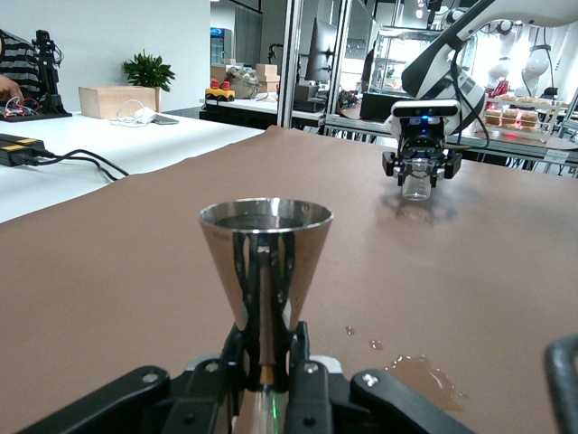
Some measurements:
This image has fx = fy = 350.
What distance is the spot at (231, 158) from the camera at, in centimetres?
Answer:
81.9 centimeters
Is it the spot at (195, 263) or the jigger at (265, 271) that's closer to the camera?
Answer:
the jigger at (265, 271)
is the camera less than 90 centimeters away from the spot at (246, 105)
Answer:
no
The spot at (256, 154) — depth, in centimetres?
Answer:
87.6 centimeters
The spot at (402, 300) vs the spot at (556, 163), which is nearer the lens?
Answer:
the spot at (402, 300)
